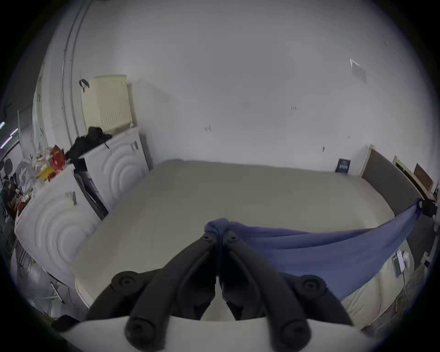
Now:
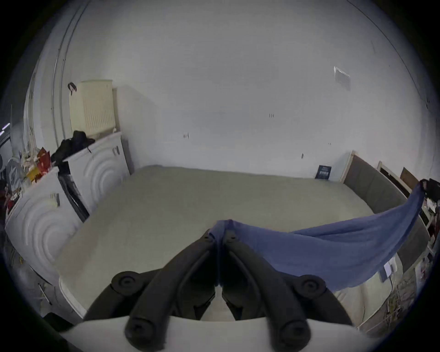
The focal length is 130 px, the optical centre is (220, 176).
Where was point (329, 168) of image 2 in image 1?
[348, 161]
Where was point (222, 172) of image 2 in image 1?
[245, 166]
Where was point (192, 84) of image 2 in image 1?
[212, 76]
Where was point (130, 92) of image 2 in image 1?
[146, 86]
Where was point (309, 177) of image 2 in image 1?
[330, 170]
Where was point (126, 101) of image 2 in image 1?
[143, 96]
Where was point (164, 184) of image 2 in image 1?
[188, 178]
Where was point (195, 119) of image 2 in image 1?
[217, 111]
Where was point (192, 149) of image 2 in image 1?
[214, 143]
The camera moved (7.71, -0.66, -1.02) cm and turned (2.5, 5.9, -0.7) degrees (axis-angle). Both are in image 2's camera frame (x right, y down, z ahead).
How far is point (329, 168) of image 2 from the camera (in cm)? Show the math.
Same point in image 1: (348, 161)
Lens distortion: too large to triangulate
Estimated depth ≈ 97.2 cm
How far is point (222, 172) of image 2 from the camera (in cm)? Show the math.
Same point in image 1: (245, 166)
Lens distortion: small
Corrected for the turn = (245, 166) rotated by (-2.5, -5.9, 0.7) degrees = (231, 172)
Disparity in x = 231 - 222 = 9 px, too small to triangulate
Estimated depth ≈ 102.5 cm
